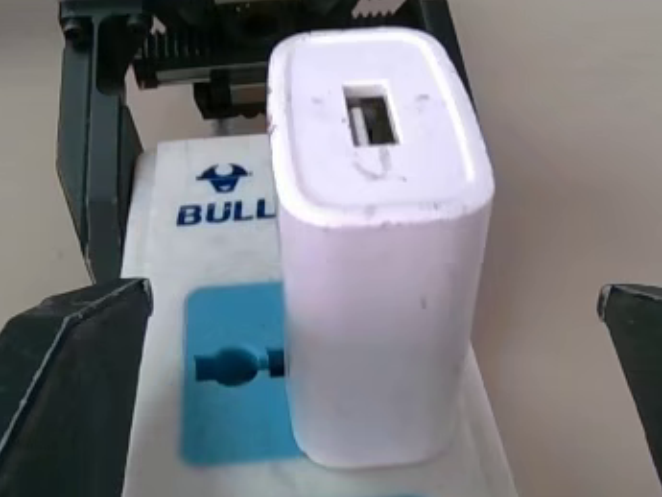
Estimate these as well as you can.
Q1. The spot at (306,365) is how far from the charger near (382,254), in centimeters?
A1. Approximately 2.1 cm.

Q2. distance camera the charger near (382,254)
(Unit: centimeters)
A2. Approximately 8.7 cm.

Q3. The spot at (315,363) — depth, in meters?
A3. Approximately 0.098 m.

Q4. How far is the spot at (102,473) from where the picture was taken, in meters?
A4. Approximately 0.080 m.

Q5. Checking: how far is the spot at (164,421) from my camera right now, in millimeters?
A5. Approximately 112 mm.

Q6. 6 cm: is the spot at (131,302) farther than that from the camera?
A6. Yes.

